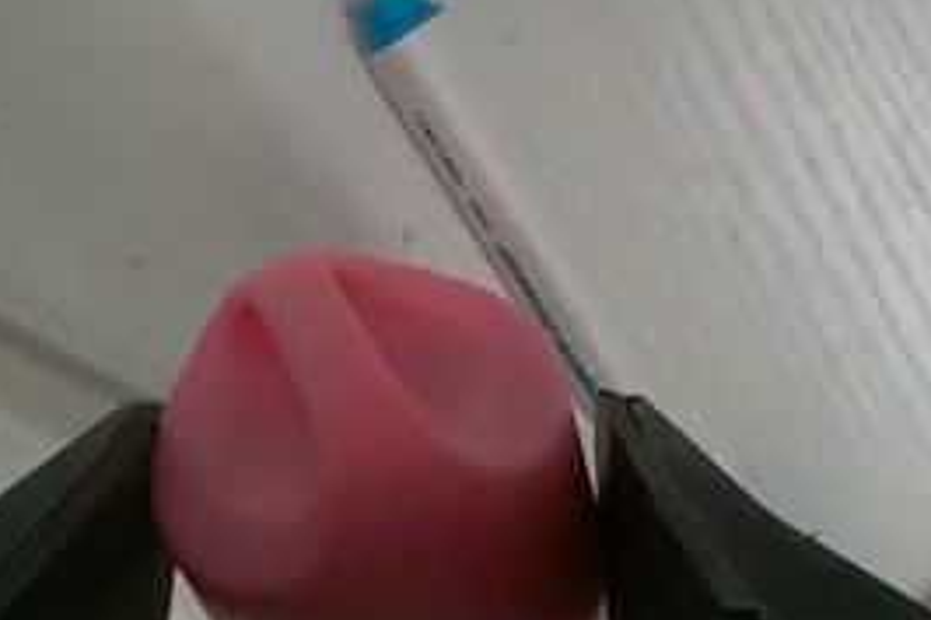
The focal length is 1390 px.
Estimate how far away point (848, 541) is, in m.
0.22
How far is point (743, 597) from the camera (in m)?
0.09
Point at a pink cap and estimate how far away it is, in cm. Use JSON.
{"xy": [372, 495], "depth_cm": 12.3}
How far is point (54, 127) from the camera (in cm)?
20.5
